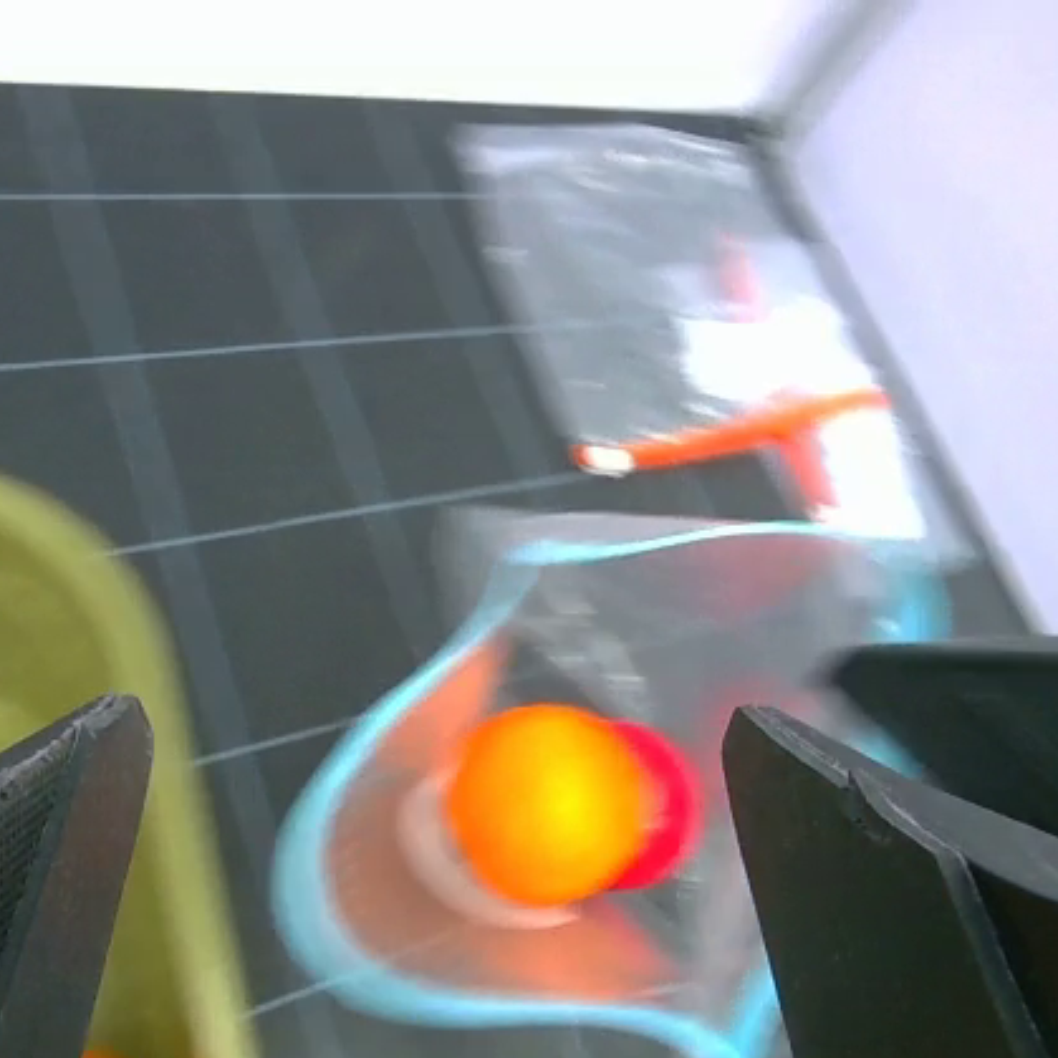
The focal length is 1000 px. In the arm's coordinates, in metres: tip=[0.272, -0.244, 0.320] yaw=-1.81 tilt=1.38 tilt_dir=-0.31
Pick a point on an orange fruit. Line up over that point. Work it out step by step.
Orange fruit: pixel (549, 784)
Spot straight below the gripper: (177, 990)
Offset right in the image ≈ 0.106 m
Offset up in the image ≈ 0.059 m
Image right, in the arm's axes = (cos(yaw), sin(yaw)) = (cos(-1.81), sin(-1.81)) = (-0.237, -0.972)
Image up, in the arm's axes = (-sin(yaw), cos(yaw)) = (0.972, -0.237)
Move = offset right * image right + offset up * image up = 0.106 * (-0.237, -0.972) + 0.059 * (0.972, -0.237) = (0.032, -0.117) m
Target = tip + move = (0.272, -0.244) + (0.032, -0.117) = (0.304, -0.361) m
Distance to move = sqrt(0.032^2 + (-0.117)^2) = 0.121 m
Lined up before the move (within 0.02 m)? 0.121 >= 0.02, so no
